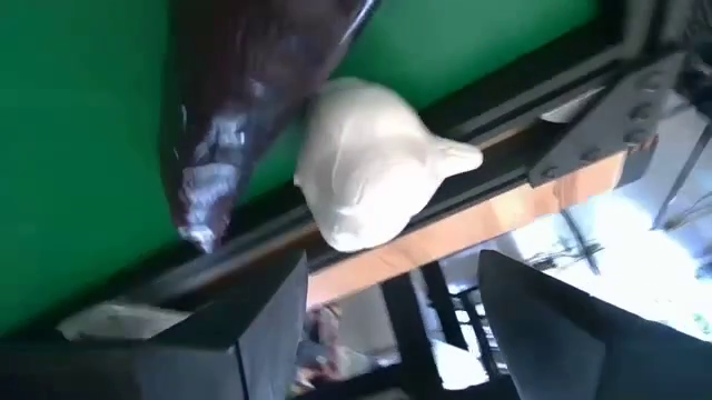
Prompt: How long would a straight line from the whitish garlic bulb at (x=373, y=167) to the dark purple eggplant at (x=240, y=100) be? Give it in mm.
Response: 42 mm

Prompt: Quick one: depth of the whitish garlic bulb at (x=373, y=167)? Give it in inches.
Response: 4.4 in

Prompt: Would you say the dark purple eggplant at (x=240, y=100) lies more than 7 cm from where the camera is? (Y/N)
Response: Y

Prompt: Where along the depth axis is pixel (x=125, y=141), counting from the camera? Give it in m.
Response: 0.143 m

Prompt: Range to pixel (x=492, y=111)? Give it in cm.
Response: 15.3 cm

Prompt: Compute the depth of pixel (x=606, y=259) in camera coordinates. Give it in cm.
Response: 297.9 cm

